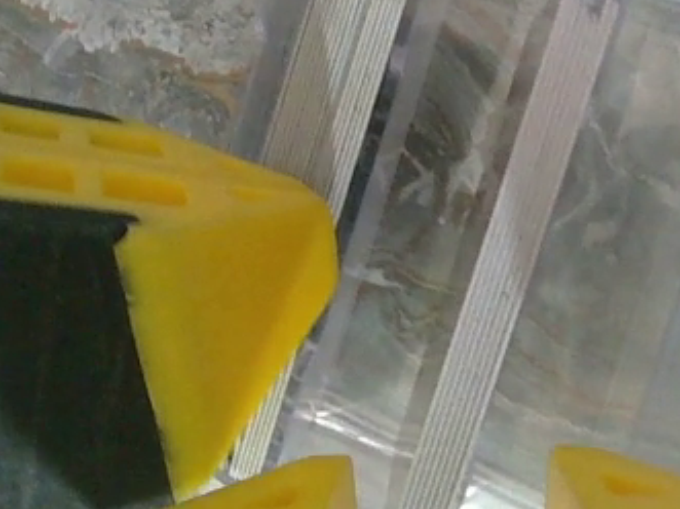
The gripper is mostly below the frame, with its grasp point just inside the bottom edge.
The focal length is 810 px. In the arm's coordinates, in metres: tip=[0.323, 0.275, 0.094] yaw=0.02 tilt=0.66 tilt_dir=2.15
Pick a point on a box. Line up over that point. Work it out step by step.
Box: at (578, 134)
Going straight down, the gripper lands at: (593, 391)
Gap right in the picture ≈ 0.000 m
Gap up in the picture ≈ 0.053 m
Picture right, in the arm's axes = (cos(yaw), sin(yaw)) = (cos(0.02), sin(0.02)) = (1.000, 0.020)
Picture up, in the arm's axes = (-sin(yaw), cos(yaw)) = (-0.020, 1.000)
Move = gap right × picture right + gap up × picture up = 0.000 × (1.000, 0.020) + 0.053 × (-0.020, 1.000) = (-0.001, 0.053) m
Target = tip + move = (0.323, 0.275) + (-0.001, 0.053) = (0.322, 0.328) m
Length of the move = √((-0.001)² + 0.053²) = 0.053 m
Lined up to begin with (within 0.02 m)? 0.053 ≥ 0.02, so no
